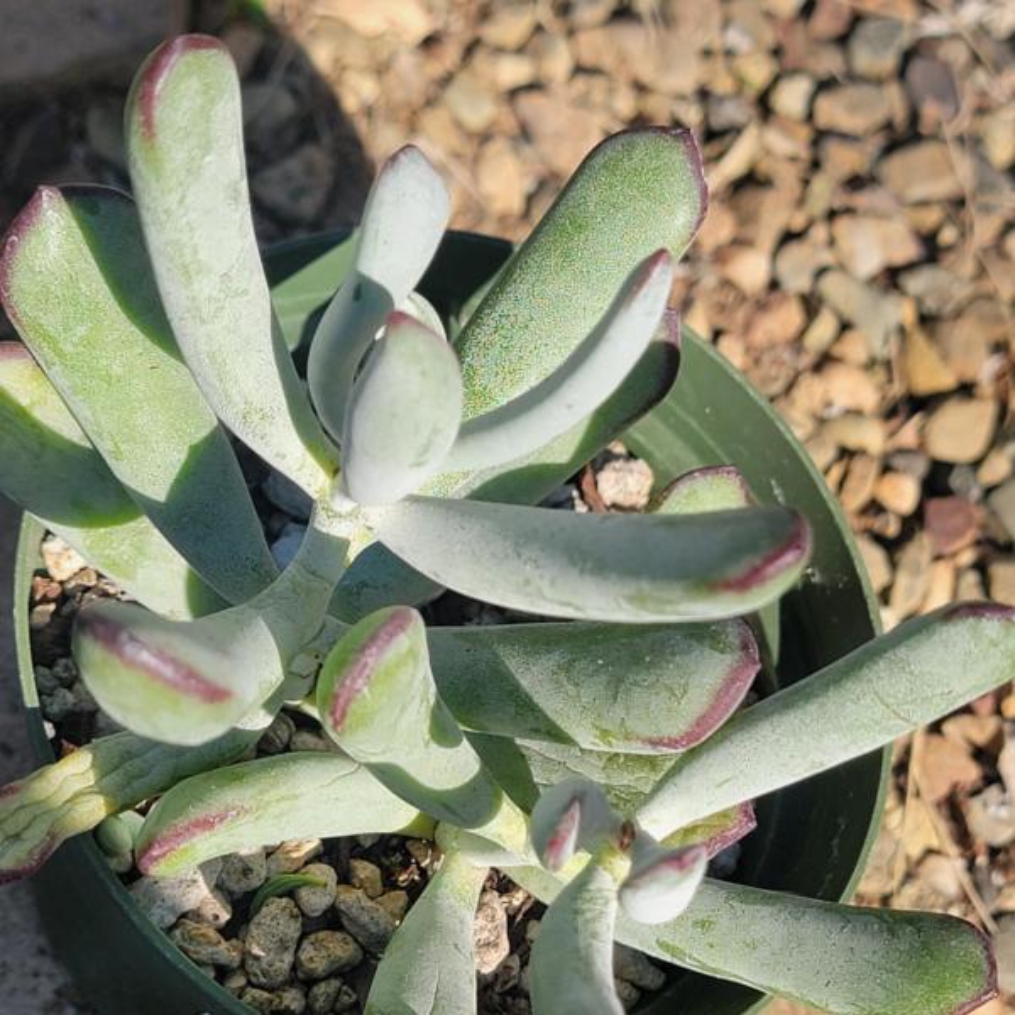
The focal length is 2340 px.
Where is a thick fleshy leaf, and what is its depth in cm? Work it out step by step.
Position in the image: (217, 252)
Opposite edges: (159, 46), (308, 493)
Size in the image = √((308 − 159)² + (493 − 46)²) = 471 px
Actual size ≈ 5.3 cm
Depth = focal length × actual size ÷ size in the image = 2340 × 5.3 ÷ 471 = 26.3 cm
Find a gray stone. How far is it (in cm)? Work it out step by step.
Position in the image: (273, 943)
Opposite edges: (263, 987), (283, 899)
Size in the image = √((283 − 263)² + (987 − 899)²) = 90 px
Actual size ≈ 1.2 cm
Depth = focal length × actual size ÷ size in the image = 2340 × 1.2 ÷ 90 = 31.2 cm
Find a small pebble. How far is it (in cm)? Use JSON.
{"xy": [327, 954], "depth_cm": 32.0}
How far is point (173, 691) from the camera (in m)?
0.24
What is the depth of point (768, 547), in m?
0.24
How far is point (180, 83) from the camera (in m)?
0.26
